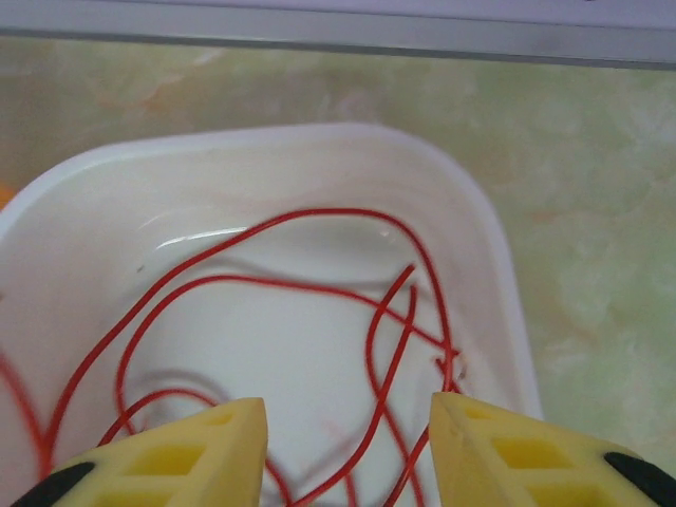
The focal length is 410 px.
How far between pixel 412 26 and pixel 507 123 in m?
0.079

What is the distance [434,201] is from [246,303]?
9.2cm

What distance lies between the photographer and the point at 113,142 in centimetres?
19.9

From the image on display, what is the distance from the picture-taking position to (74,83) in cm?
20.5

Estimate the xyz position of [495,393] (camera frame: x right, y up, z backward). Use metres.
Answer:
(0.049, -0.044, -0.130)

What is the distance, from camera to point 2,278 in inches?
4.88

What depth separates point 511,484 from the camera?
5.7cm

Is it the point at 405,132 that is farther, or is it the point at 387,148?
the point at 405,132

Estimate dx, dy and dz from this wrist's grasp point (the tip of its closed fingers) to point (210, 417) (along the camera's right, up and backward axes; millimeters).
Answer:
(-27, 5, 13)

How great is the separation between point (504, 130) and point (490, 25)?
0.072 m

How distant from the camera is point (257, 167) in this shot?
0.144m

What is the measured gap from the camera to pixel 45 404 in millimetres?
138

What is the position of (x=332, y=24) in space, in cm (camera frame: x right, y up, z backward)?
(-0.5, 12.9, -22.9)

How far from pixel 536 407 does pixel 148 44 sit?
0.237 metres

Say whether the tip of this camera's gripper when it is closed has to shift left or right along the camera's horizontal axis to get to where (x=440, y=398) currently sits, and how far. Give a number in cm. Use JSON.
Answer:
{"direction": "right", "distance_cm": 1.9}

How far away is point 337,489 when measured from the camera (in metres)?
0.167

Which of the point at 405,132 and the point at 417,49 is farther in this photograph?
the point at 417,49

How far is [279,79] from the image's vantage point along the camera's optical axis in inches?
8.19

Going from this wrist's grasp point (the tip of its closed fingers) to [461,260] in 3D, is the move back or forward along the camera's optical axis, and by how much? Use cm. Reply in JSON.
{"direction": "forward", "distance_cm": 4.9}

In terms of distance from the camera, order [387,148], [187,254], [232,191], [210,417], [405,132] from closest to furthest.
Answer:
1. [210,417]
2. [387,148]
3. [232,191]
4. [187,254]
5. [405,132]

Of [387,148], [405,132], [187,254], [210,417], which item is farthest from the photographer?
[405,132]

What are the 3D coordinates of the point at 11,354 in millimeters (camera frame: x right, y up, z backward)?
(-102, -31, -126)

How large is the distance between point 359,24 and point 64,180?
0.576ft

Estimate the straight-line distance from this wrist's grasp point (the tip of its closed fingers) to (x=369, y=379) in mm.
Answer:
86

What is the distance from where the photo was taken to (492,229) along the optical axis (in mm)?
128

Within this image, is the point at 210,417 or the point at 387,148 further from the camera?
the point at 387,148

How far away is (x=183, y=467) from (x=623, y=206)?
0.219m
